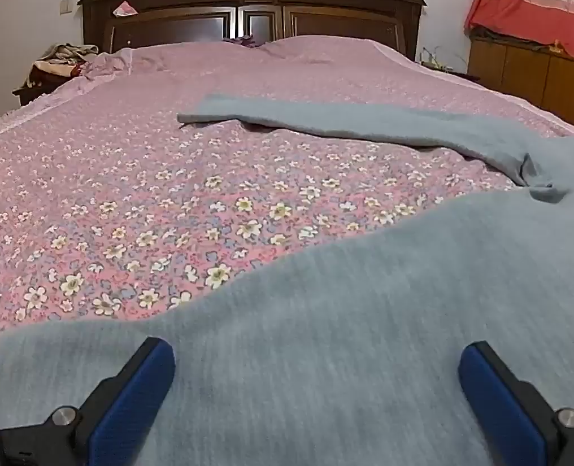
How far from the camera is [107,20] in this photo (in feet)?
4.896

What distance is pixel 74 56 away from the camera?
1.364 meters

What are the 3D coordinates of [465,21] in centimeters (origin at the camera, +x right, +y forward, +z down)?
(125.2, 192.8, -155.4)

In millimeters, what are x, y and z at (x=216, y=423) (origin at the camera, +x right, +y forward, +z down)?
(-22, 90, 56)

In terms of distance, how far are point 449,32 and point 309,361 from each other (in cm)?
260.1

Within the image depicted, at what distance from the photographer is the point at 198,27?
1.567m

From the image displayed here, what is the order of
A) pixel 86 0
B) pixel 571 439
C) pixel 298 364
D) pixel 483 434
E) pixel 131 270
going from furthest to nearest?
pixel 86 0, pixel 131 270, pixel 298 364, pixel 483 434, pixel 571 439

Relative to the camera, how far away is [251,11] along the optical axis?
5.140 feet

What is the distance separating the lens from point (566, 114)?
1369 millimetres

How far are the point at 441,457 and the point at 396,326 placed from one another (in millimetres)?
52

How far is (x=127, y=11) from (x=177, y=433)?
2.089 meters

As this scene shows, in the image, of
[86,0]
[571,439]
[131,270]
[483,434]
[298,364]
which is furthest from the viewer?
[86,0]

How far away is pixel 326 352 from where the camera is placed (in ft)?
0.364

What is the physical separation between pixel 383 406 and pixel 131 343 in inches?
3.51

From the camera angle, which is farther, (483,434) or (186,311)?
(186,311)

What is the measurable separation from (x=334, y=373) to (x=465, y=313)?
57mm

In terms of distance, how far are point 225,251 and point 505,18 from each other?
257.4 cm

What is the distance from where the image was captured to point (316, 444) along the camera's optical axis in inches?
3.31

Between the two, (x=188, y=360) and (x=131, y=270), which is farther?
(x=131, y=270)

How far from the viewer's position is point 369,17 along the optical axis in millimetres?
1727

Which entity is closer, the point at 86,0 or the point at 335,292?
the point at 335,292

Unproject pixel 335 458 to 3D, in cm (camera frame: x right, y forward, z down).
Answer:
(1.2, 8.0, 6.2)

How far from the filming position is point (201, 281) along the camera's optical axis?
0.152m
